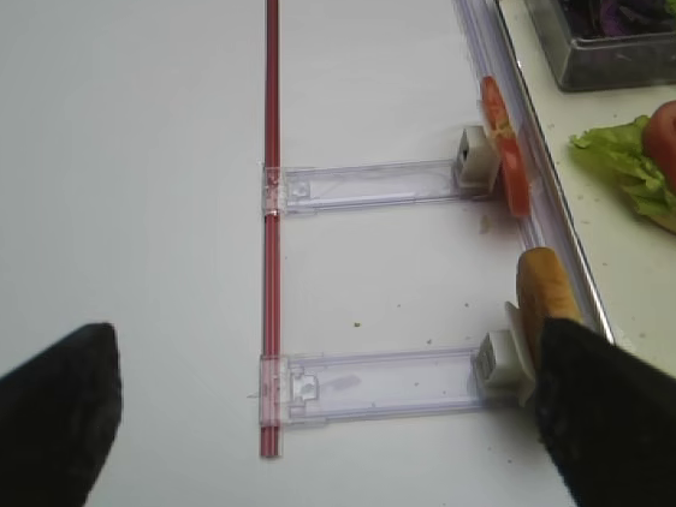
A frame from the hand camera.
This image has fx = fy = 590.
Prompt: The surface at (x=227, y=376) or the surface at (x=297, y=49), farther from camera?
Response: The surface at (x=297, y=49) is further away.

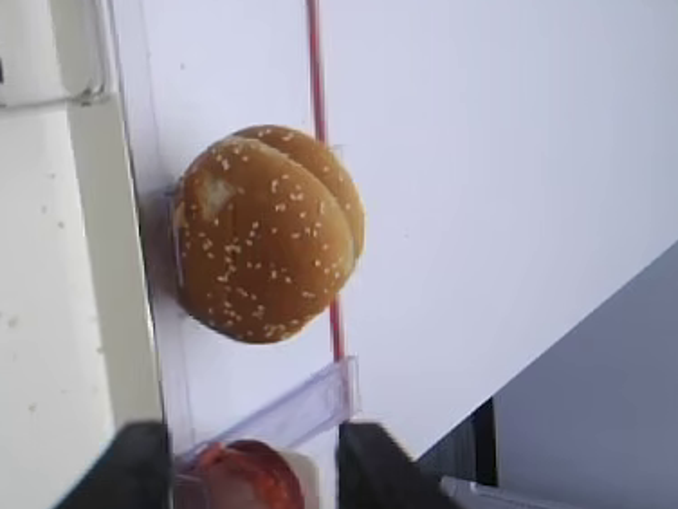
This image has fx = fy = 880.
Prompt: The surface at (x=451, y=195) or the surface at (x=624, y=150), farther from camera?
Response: The surface at (x=624, y=150) is further away.

